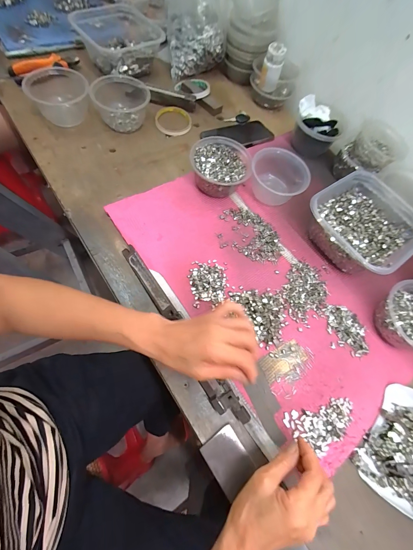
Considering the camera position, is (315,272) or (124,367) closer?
(315,272)

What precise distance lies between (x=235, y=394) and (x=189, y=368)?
102 mm

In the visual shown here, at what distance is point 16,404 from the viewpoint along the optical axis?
0.38m

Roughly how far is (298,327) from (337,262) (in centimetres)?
14.2

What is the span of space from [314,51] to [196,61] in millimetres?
279

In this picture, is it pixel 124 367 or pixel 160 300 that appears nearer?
pixel 160 300

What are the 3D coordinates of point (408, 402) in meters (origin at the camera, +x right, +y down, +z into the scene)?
(0.299, 0.190, 0.377)

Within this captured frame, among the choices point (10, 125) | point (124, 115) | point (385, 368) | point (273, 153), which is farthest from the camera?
point (10, 125)

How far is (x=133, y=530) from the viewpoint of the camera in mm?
426

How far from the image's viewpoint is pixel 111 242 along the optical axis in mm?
436

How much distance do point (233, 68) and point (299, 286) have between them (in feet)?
2.00

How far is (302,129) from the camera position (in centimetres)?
55.6

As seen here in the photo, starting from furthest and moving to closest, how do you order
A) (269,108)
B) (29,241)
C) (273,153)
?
(29,241) > (269,108) > (273,153)

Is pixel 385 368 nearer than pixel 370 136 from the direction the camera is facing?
Yes

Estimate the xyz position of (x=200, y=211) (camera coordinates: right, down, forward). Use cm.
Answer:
(-1.1, -11.9, 47.8)

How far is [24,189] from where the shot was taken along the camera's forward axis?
3.269 ft

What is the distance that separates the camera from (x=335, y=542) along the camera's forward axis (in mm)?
311

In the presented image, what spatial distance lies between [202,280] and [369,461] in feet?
1.13

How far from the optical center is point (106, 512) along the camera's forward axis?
43.4 cm

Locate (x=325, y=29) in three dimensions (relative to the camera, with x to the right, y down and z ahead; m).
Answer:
(0.260, -0.539, 0.555)

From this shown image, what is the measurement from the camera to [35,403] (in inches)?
15.70

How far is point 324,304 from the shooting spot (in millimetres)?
430

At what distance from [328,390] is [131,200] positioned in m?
0.45
